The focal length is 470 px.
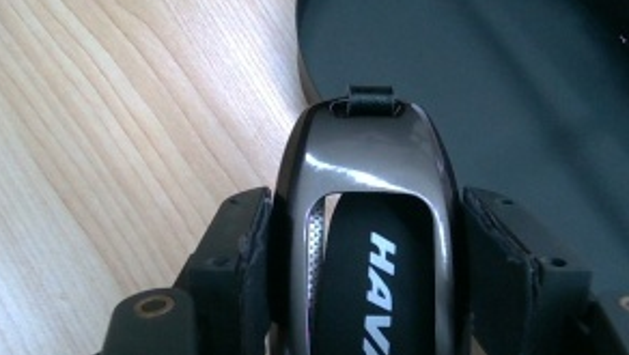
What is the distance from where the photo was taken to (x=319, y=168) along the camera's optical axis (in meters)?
0.085

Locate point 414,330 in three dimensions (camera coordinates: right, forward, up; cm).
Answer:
(1.8, 8.1, -2.7)

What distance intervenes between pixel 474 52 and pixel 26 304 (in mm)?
228

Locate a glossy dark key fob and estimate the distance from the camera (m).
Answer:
(367, 295), 0.082 m

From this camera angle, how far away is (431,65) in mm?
224

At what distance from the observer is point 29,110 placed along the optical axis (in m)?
0.213

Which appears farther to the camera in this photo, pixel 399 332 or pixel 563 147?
pixel 563 147

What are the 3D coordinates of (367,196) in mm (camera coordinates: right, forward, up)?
(10, 83, -4)

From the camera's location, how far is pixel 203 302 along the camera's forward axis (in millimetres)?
68

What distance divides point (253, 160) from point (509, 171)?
116mm

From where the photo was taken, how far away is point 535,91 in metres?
0.222

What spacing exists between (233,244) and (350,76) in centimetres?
16.0

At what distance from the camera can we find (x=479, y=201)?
3.46 inches

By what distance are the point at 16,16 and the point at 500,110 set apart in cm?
23.1

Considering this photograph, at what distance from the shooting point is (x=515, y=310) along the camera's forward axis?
0.069m

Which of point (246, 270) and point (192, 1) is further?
point (192, 1)

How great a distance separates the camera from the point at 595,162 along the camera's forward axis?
0.701ft

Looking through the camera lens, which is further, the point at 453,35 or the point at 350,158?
the point at 453,35
